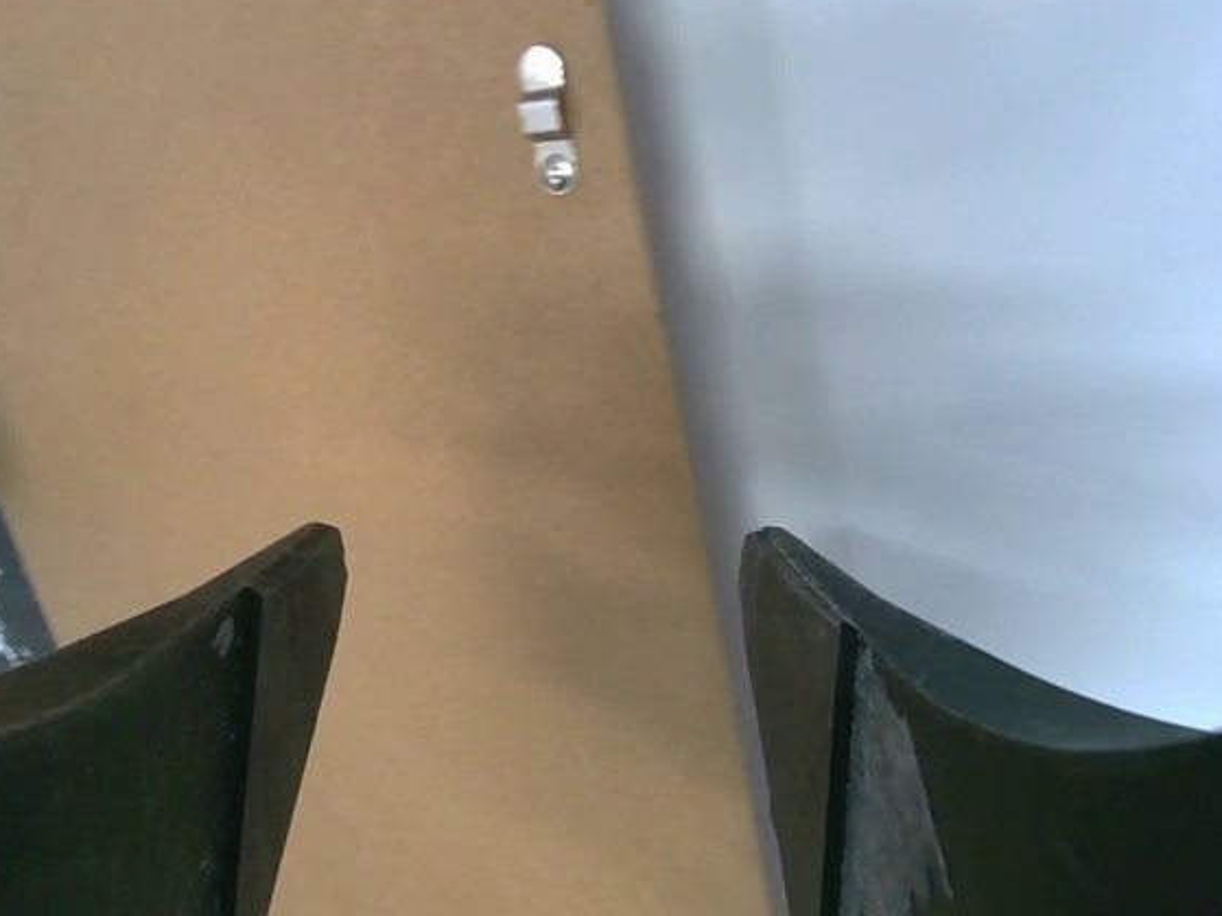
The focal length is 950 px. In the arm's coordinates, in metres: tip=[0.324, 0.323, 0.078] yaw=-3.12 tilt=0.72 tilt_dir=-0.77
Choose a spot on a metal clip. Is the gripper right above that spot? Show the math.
Metal clip: pixel (541, 64)
Where the gripper would land: (651, 460)
Gap right in the picture ≈ -0.027 m
Gap up in the picture ≈ 0.071 m
Picture right, in the arm's axes = (cos(yaw), sin(yaw)) = (cos(-3.12), sin(-3.12)) = (-1.000, -0.022)
Picture up, in the arm's axes = (-sin(yaw), cos(yaw)) = (0.022, -1.000)
Move = gap right × picture right + gap up × picture up = -0.027 × (-1.000, -0.022) + 0.071 × (0.022, -1.000) = (0.029, -0.070) m
Target = tip + move = (0.324, 0.323) + (0.029, -0.070) = (0.353, 0.253) m
Distance to move = √(0.029² + (-0.070)²) = 0.076 m
Lined up (within 0.02 m)? 0.076 ≥ 0.02, so no
